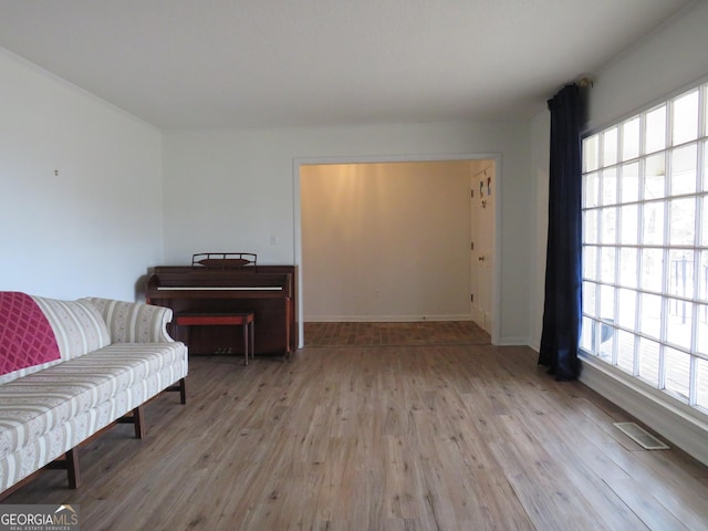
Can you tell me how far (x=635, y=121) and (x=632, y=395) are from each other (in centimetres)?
177

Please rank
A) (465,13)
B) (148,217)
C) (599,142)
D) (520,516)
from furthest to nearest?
(148,217)
(599,142)
(465,13)
(520,516)

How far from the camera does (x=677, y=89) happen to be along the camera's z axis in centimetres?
232

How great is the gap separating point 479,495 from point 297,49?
2642 millimetres

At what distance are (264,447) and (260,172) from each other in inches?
119

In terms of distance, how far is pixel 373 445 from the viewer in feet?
7.79

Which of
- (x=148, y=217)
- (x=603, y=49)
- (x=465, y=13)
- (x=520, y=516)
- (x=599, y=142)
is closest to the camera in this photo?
(x=520, y=516)

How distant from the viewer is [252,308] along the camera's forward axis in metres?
4.29

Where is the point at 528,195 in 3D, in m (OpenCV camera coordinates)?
(1.82, -0.73, 4.45)

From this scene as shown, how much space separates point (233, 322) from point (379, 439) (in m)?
2.03

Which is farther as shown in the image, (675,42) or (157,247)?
(157,247)

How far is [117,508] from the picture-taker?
181 centimetres

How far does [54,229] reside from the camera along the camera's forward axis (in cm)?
307

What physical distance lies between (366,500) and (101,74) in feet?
10.7

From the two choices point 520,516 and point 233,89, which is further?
point 233,89

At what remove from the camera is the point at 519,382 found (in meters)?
3.40

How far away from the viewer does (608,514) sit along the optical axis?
174 cm

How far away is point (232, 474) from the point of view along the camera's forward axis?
209 cm

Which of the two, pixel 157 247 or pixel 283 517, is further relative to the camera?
pixel 157 247

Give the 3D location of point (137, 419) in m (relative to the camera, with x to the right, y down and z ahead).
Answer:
(-1.25, 0.90, 2.47)

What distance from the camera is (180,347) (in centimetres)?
294

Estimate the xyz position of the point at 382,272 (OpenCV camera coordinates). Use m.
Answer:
(0.40, 0.10, 6.01)

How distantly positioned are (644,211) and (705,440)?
134 centimetres
